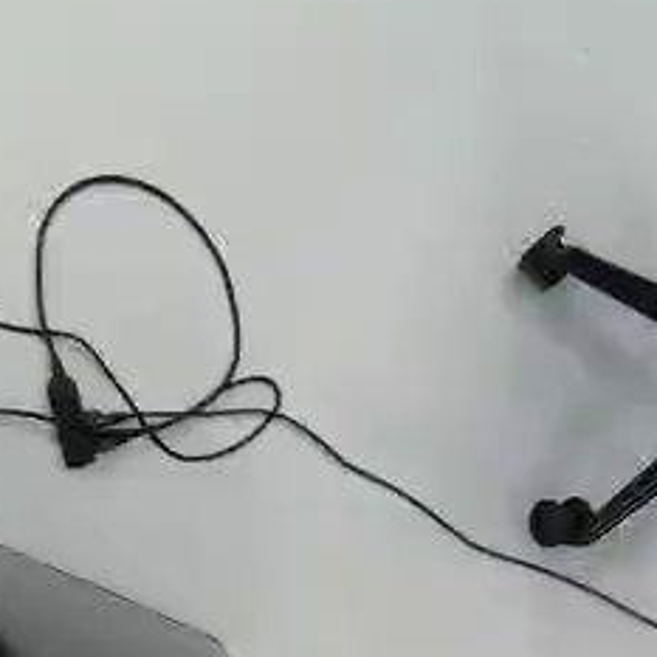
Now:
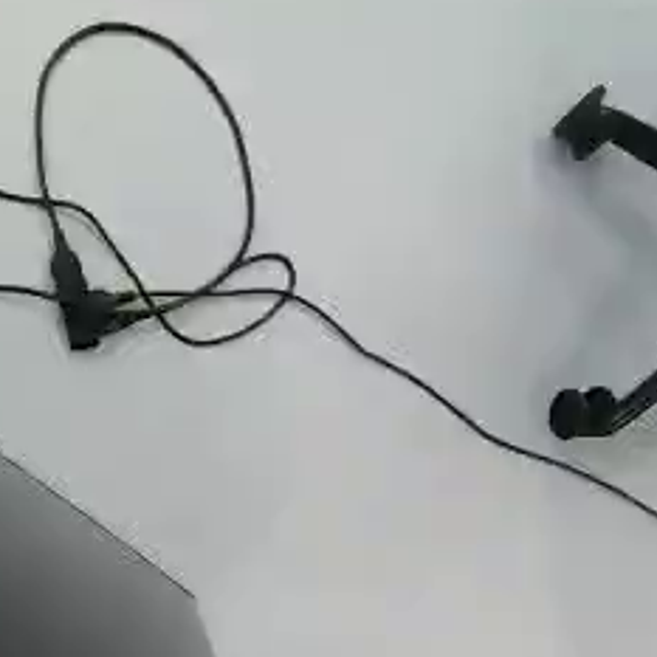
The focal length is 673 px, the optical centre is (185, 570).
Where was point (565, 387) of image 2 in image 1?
[543, 498]
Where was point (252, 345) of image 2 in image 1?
[241, 460]
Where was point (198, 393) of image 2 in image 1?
[190, 506]
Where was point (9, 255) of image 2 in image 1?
[10, 381]
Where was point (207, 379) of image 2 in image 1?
[199, 492]
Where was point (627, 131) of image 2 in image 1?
[585, 265]
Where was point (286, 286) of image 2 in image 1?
[272, 405]
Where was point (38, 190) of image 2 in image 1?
[37, 322]
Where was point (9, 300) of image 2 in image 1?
[10, 421]
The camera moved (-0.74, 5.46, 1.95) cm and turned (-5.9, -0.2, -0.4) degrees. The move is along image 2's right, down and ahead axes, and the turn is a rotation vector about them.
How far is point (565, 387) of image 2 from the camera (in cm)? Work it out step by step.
Same point in image 1: (543, 498)
Lens distortion: small
With the camera's turn undone = (543, 498) rotated by (5.9, 0.2, 0.4) degrees = (553, 429)
Shift in y = 429 - 387 = 42 px
Pixels from centre = 429 - 570 = -141 px
Depth = (focal length * move down - pixels from centre * move ahead) / shift = (673 * 5.46 - (-141) * 1.95) / 42 = (3674.58 - (-274.95)) / 42 = 3949.53 / 42 = 94.0 cm
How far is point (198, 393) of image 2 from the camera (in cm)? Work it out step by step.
Same point in image 1: (190, 506)
Lens distortion: small
With the camera's turn undone = (190, 506) rotated by (5.9, 0.2, 0.4) degrees = (193, 435)
Shift in y = 435 - 393 = 42 px
Pixels from centre = 435 - 570 = -135 px
Depth = (focal length * move down - pixels from centre * move ahead) / shift = (673 * 5.46 - (-135) * 1.95) / 42 = (3674.58 - (-263.25)) / 42 = 3937.83 / 42 = 93.8 cm
